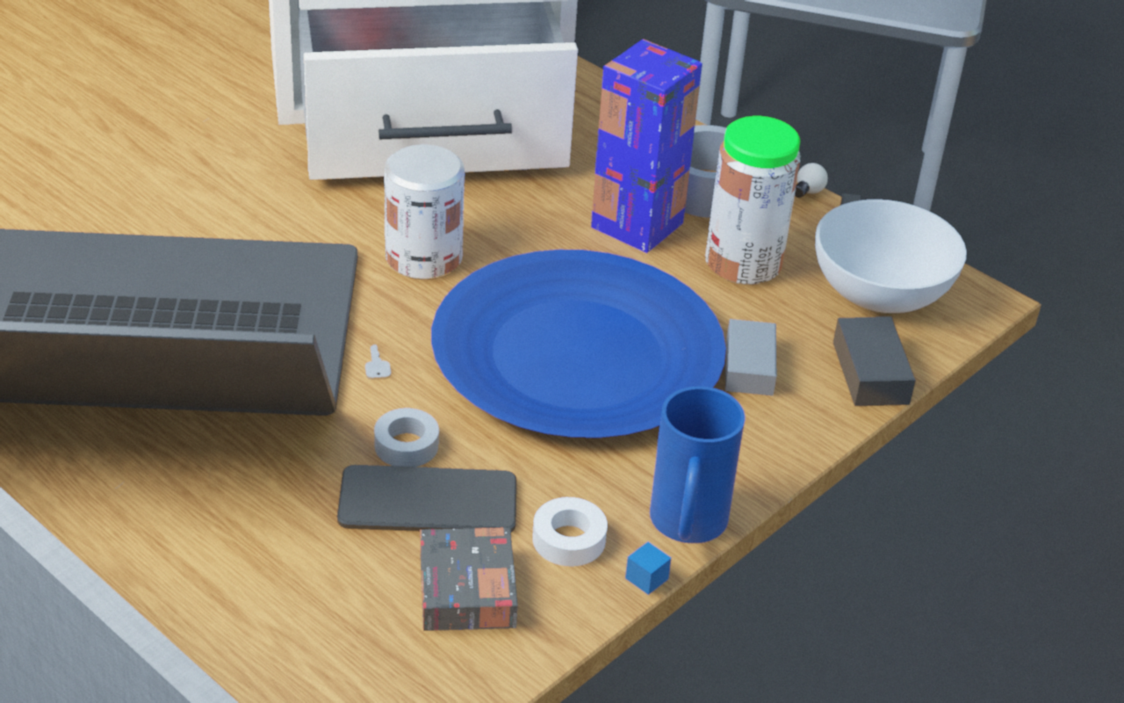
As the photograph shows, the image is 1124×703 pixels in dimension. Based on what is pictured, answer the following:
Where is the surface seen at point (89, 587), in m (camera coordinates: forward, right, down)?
(1.134, -0.299, 0.149)

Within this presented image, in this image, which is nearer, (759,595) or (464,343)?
(464,343)

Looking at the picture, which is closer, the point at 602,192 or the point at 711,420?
the point at 711,420

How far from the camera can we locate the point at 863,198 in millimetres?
3195

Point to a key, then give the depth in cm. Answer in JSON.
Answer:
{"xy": [377, 366], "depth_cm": 160.7}

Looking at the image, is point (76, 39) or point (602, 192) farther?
point (76, 39)

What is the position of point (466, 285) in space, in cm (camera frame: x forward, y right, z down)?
(167.9, -8.9, -6.2)

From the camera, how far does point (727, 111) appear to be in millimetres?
3369

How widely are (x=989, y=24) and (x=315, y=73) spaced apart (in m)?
2.318

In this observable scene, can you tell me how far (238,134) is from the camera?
1.888 metres

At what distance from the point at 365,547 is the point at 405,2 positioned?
23.25 inches

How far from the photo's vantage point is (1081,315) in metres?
2.967

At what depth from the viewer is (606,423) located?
1.549 meters

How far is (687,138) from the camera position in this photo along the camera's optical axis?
1.732m

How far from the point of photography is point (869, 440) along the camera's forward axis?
158.0 centimetres

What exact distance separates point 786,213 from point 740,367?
7.09 inches

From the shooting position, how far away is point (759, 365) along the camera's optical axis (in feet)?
5.263

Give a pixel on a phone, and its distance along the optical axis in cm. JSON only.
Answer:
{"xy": [426, 498], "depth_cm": 147.6}

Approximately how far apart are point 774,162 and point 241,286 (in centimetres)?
50.7
